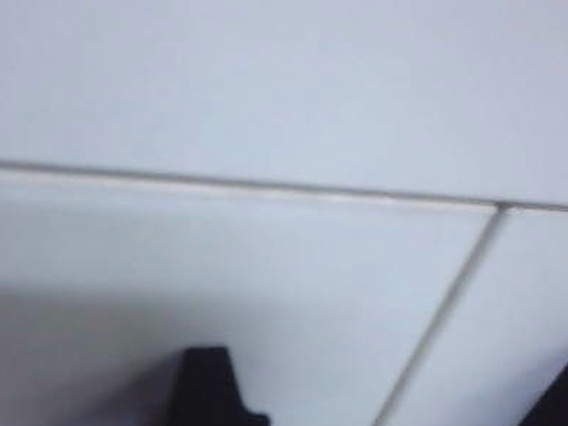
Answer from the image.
Say whether the spot at pixel x=115, y=407 sits closer to the lens than the spot at pixel x=373, y=34 does. Reply YES or NO.
NO.
What is the distance between the camera and the spot at pixel x=397, y=367? Report lengths in centimeters. Digits only.
10.1
How far is the spot at pixel x=506, y=318 away from the spot at pixel x=554, y=135? Report lengths in centimeters. Digits only.
3.2
